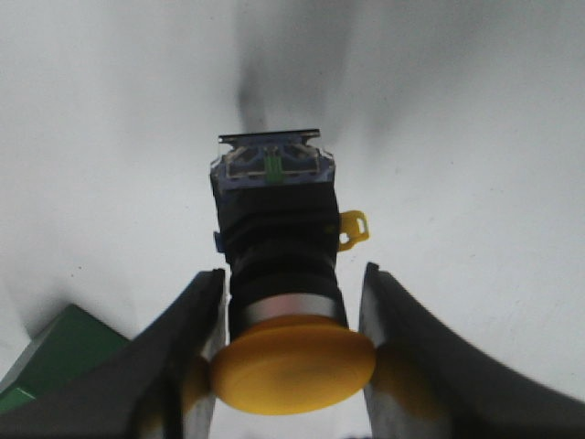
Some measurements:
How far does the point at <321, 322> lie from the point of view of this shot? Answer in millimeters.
96mm.
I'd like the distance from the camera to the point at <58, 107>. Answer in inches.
6.9in.
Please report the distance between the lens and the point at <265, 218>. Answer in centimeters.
11.4cm.
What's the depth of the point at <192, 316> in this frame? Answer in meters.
0.094m.
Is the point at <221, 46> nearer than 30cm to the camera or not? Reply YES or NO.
YES.
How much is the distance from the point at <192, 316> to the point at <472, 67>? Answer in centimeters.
11.8cm.
